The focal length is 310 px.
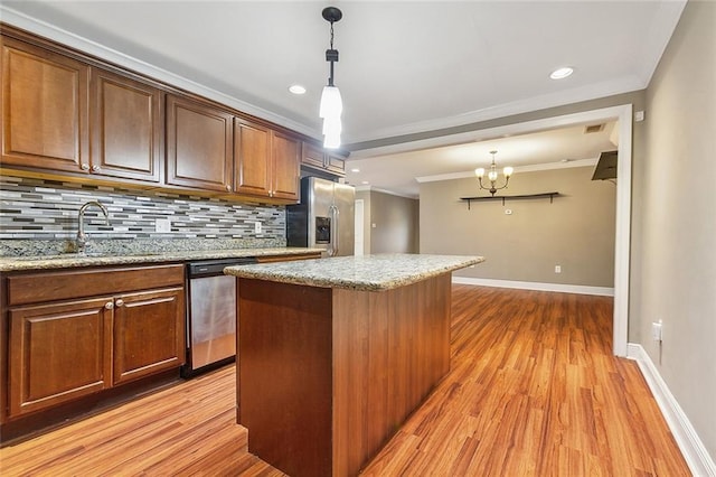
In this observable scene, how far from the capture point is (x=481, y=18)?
1.83 metres

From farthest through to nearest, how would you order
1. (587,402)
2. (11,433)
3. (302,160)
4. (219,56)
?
(302,160) → (219,56) → (587,402) → (11,433)

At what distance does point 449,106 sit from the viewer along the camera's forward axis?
3.08 metres

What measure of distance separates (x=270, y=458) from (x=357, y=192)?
7718mm

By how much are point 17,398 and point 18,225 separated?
1018mm

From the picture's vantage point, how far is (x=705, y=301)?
1345mm

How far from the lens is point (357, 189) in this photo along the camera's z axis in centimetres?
870

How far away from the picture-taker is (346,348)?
124 cm

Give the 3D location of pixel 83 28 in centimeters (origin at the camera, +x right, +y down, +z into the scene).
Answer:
(-168, -128, 190)

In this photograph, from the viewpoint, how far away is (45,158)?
1807 millimetres

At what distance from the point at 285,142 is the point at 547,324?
11.8ft

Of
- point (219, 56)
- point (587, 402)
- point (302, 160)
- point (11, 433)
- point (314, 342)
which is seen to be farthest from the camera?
point (302, 160)

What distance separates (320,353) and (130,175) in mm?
1944

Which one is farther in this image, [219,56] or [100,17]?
[219,56]

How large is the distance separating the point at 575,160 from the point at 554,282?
219 centimetres

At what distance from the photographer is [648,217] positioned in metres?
2.32

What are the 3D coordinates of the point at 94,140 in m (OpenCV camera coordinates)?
(-1.69, -0.63, 1.99)

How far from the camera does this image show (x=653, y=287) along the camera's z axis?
7.04ft

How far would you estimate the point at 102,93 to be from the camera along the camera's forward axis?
2.02 metres

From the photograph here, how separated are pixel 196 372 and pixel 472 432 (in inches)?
74.1

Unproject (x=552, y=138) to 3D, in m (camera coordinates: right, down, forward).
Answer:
(2.58, -1.33, 4.12)

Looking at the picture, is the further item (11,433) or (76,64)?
(76,64)

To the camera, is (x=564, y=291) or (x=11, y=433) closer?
(x=11, y=433)
